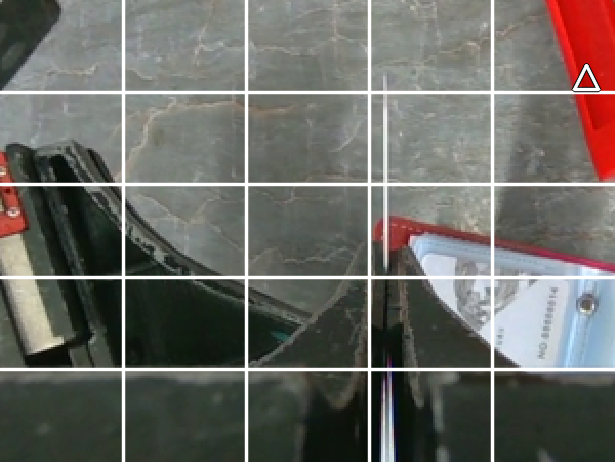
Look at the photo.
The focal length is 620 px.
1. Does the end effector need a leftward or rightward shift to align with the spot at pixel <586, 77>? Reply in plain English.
For alignment with the spot at pixel <586, 77>, the direction of travel is right.
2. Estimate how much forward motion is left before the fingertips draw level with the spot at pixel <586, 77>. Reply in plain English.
For the fingertips to be even with the spot at pixel <586, 77>, the arm must advance 7.1 cm.
